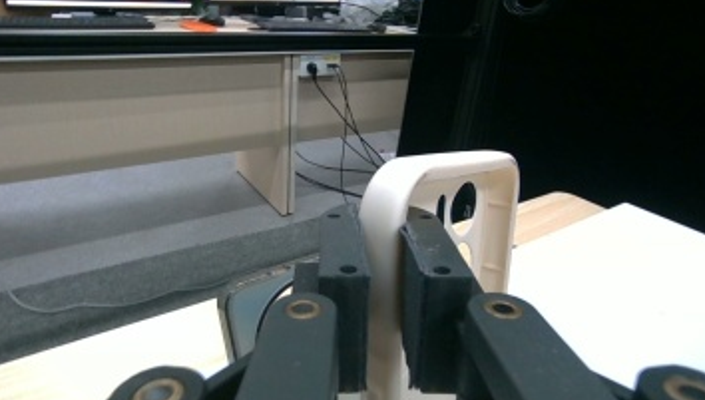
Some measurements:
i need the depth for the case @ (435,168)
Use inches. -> About 4.4 inches
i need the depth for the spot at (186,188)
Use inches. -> About 81.1 inches
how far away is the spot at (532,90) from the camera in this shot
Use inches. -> About 52.6 inches
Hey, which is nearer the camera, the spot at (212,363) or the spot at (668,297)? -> The spot at (212,363)
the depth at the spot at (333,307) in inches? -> About 2.8 inches
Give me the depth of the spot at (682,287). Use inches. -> About 18.2 inches
